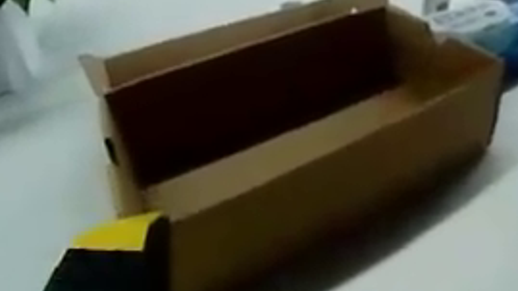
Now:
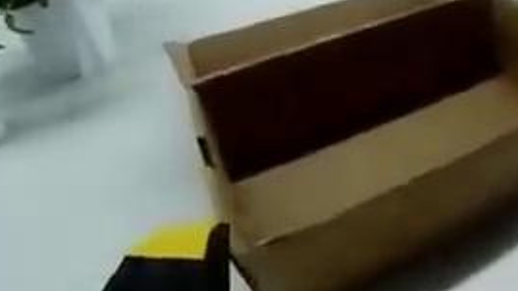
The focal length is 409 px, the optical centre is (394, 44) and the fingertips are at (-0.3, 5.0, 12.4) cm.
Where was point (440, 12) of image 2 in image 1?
[335, 25]
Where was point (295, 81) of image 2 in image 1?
[200, 92]
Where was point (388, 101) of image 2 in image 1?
[287, 109]
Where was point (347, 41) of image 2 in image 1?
[246, 53]
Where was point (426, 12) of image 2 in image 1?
[322, 26]
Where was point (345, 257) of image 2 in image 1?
[241, 251]
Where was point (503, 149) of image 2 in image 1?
[384, 147]
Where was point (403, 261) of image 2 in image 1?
[296, 255]
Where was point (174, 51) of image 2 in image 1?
[88, 63]
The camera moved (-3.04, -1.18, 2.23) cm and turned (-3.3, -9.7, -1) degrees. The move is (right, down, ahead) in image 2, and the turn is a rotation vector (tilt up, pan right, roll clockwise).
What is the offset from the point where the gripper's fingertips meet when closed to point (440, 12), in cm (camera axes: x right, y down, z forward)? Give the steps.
Same point in image 1: (335, 25)
Lens distortion: small
Corrected for the turn = (335, 25) rotated by (3.3, 9.7, 1) degrees = (405, 1)
Parallax in x = 405 - 440 = -35 px
Pixels from centre = 405 - 394 = 11 px
Depth = (focal length × move right - pixels from centre × move ahead) / parallax = (409 × (-3.04) - 11 × 2.23) / (-35) = (-1243.36 - 24.53) / (-35) = -1267.89 / (-35) = 36.2 cm
Right of the camera = (x - centre x) × depth / focal length = (440 - 394) × 36.2 / 409 = 4.1 cm
Down from the camera = (y - centre y) × depth / focal length = (12 - 44) × 36.2 / 409 = -2.8 cm
From the fingertips = (right, down, depth) - fingertips = (4.1, -2.8, 36.2) - (-0.3, 5.0, 12.4) = (4.4, -7.8, 23.8) cm
If I closed now, would that point be between the fingertips? no
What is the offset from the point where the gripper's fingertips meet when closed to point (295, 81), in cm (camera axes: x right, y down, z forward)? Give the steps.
Same point in image 1: (200, 92)
Lens distortion: too large to triangulate
Depth by eye ≈ 31.7 cm
Right of the camera = (x - centre x) × depth / focal length = (295 - 394) × 31.7 / 409 = -7.7 cm
Down from the camera = (y - centre y) × depth / focal length = (81 - 44) × 31.7 / 409 = 2.9 cm
From the fingertips = (right, down, depth) - fingertips = (-7.7, 2.9, 31.7) - (-0.3, 5.0, 12.4) = (-7.4, -2.1, 19.3) cm
If I closed now, would that point be between the fingertips? no
